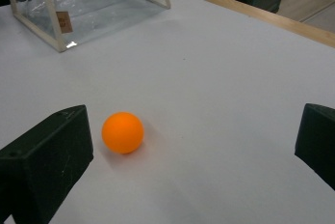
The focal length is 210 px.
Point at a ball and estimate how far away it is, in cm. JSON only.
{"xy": [121, 131], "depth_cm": 19.3}
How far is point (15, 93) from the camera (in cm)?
27.3
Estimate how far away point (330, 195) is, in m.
0.18
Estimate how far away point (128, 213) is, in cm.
17.5
